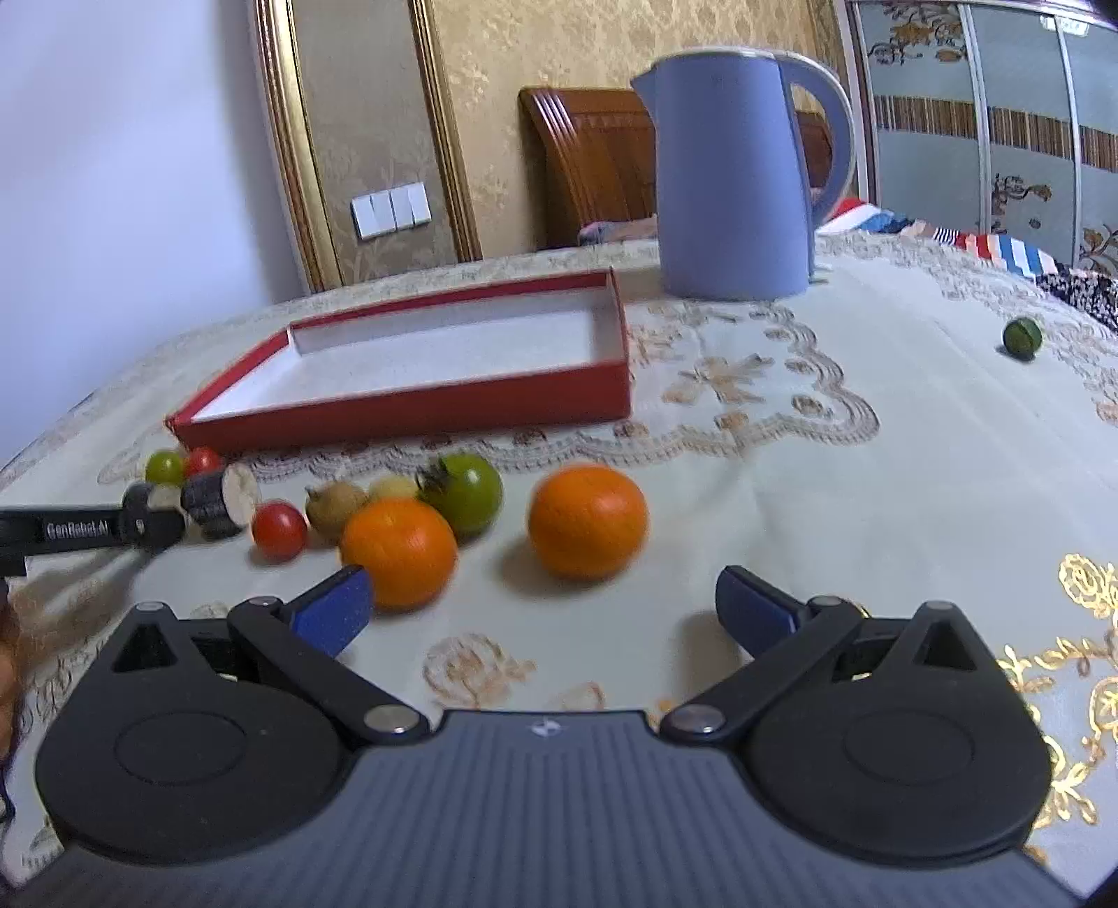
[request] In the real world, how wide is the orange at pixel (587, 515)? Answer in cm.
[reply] About 4.2 cm, judging by the image.
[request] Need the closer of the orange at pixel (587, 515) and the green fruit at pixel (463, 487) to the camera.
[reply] The orange is nearer the lens.
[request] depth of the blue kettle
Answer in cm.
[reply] Close to 39.8 cm.
